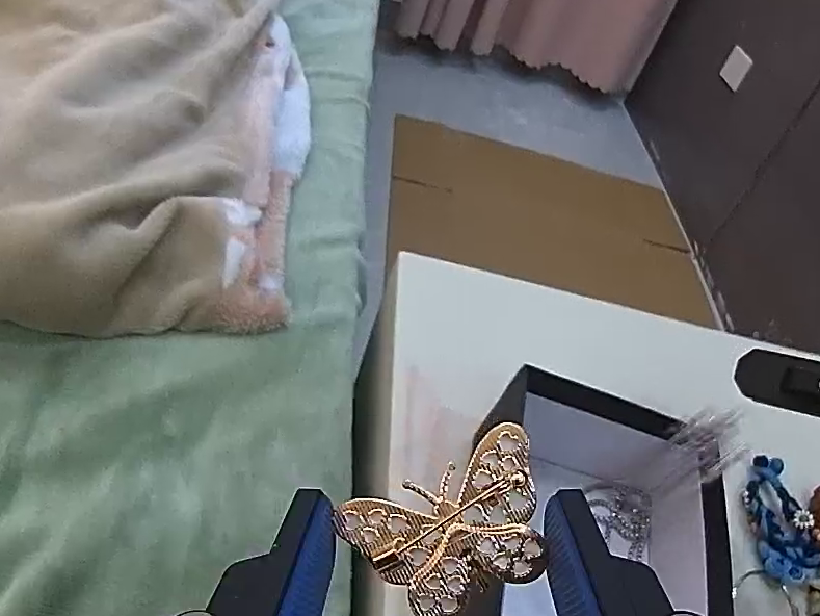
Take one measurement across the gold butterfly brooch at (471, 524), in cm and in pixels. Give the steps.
Physical size ~ 3.4 cm
Opposite edges: (378, 573), (536, 491)
Size in the image = sqrt((536 - 378)**2 + (573 - 491)**2) = 178 px
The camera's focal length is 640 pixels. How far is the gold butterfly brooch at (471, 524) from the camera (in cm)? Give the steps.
Depth = focal length * physical size / size in the image = 640 * 3.4 / 178 = 12.2 cm
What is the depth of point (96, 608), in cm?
20.3
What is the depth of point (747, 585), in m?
0.301
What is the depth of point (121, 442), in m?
0.251
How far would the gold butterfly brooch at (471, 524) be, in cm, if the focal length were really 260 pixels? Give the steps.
Depth = focal length * physical size / size in the image = 260 * 3.4 / 178 = 5.0 cm
